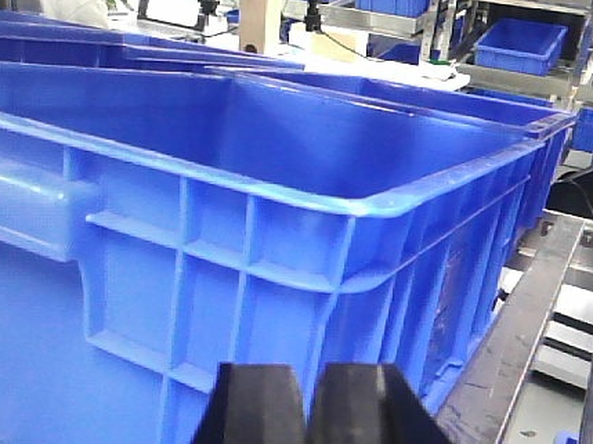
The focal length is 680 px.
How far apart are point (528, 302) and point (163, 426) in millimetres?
456

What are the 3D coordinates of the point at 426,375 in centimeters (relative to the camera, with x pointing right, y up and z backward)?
(7.6, -9.0, -41.0)

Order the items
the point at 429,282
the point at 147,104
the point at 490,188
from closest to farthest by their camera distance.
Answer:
the point at 429,282 → the point at 490,188 → the point at 147,104

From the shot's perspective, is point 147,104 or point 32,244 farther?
point 147,104

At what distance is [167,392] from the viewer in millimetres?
258

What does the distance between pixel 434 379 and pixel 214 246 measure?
251mm

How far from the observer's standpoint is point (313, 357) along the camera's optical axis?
0.236m

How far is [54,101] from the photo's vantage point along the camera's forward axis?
1.628 ft

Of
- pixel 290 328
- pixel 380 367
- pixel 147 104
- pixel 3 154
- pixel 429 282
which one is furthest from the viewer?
pixel 147 104

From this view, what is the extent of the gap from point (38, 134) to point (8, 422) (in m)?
0.132

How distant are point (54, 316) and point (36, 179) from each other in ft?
0.203

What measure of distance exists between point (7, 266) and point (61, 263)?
3.1cm

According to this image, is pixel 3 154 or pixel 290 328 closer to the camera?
pixel 290 328

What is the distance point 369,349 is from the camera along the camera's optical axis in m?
0.278

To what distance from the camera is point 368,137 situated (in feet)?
2.071

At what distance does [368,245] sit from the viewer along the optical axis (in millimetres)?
239

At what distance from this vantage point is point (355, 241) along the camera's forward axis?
0.749 feet

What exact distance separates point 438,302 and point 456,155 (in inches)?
9.52

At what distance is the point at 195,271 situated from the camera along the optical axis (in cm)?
24.6

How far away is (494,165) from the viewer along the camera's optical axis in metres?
0.368

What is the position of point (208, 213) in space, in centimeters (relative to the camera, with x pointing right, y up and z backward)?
(-3.0, 0.3, -23.7)

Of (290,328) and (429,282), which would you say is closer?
(290,328)

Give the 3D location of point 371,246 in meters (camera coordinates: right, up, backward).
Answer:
(0.026, -0.009, -0.243)
